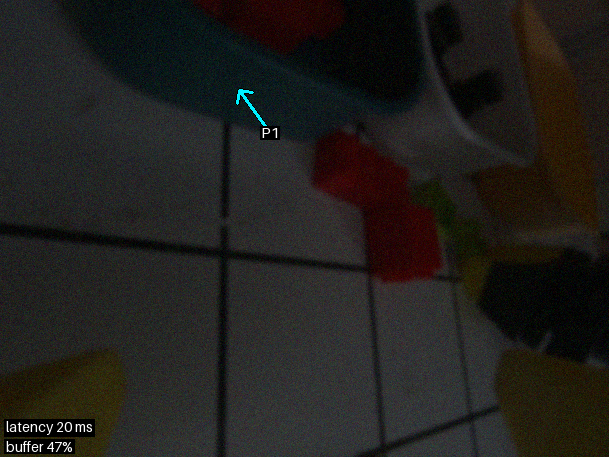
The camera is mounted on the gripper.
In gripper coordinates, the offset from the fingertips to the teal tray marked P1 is 2.7 cm to the left, 5.6 cm up and 8.6 cm forward.
